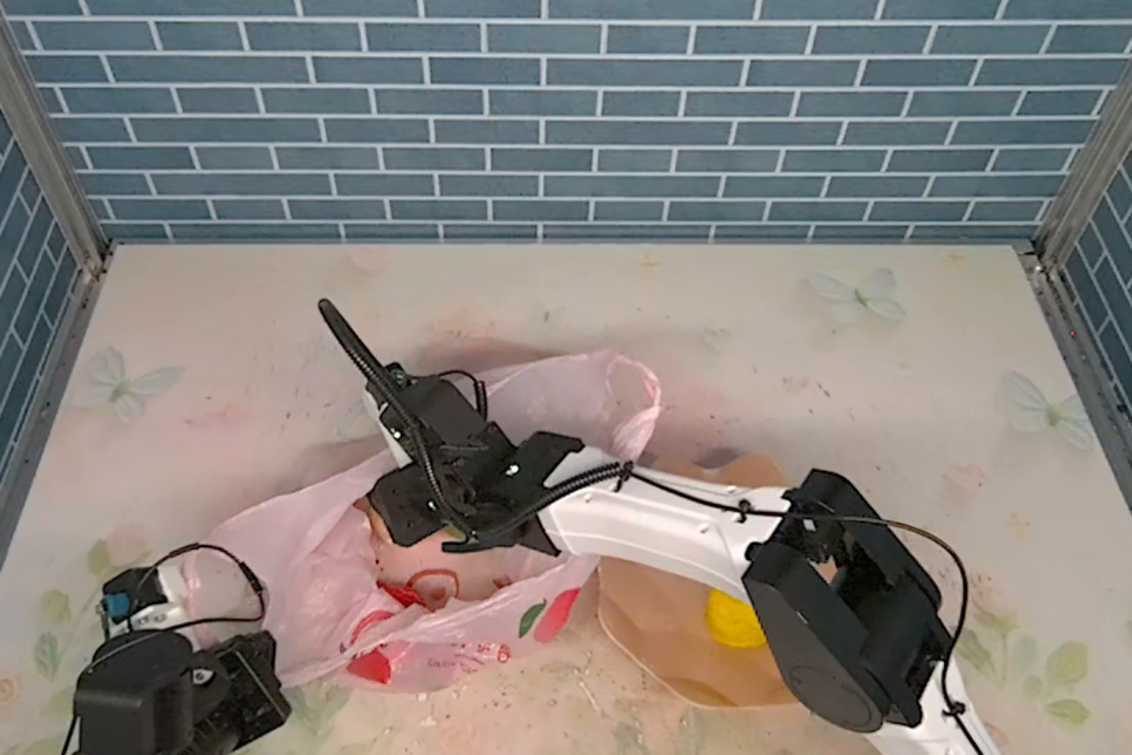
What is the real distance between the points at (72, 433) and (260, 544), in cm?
37.5
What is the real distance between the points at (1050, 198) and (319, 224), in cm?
89.8
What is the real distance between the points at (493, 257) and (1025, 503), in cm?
64.6
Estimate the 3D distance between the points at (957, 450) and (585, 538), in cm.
55.2
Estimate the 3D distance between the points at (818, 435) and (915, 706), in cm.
50.4
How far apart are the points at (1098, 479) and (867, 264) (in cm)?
35.5
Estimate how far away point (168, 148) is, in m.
1.16
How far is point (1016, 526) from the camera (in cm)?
99.9
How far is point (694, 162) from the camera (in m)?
1.17
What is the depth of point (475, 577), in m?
0.96
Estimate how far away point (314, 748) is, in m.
0.86
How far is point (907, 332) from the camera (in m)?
1.17
